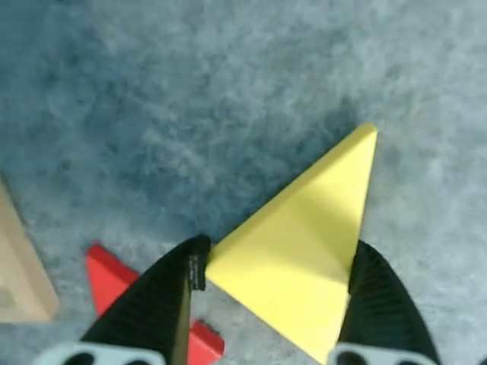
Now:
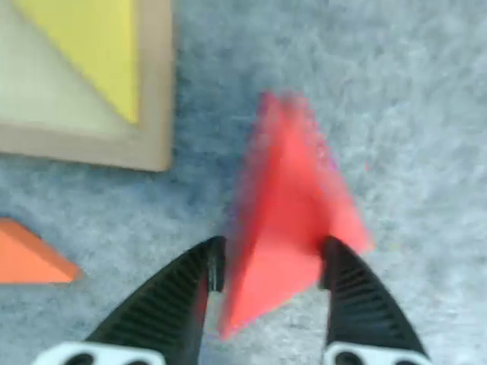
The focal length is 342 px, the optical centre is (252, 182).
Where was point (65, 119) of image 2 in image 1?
out of view
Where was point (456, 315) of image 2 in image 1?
out of view
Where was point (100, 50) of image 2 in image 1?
out of view
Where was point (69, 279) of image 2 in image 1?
out of view
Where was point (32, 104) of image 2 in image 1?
out of view
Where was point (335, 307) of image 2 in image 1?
on the gripper
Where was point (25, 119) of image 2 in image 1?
out of view
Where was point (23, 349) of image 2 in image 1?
out of view
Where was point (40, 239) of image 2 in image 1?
out of view
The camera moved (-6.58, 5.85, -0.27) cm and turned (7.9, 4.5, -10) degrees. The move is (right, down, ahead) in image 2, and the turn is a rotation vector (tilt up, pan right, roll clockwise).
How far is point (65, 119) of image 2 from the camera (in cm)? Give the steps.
In image 1: out of view, so can't triangulate
Depth: about 11.7 cm
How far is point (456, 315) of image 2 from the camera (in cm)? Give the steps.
In image 1: out of view, so can't triangulate
Depth: about 14.6 cm
